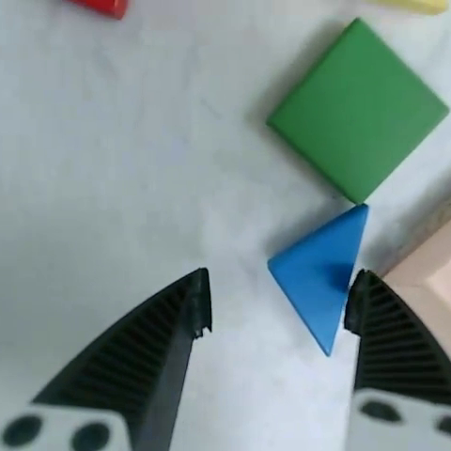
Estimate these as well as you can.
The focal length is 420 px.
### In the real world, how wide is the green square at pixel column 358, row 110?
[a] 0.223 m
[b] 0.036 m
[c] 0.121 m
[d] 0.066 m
b

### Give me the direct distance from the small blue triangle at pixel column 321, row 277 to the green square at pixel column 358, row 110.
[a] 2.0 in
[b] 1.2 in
a

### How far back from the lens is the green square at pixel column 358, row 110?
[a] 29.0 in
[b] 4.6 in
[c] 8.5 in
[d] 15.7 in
b

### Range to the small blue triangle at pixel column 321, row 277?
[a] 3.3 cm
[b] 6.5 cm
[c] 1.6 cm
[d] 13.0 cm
d

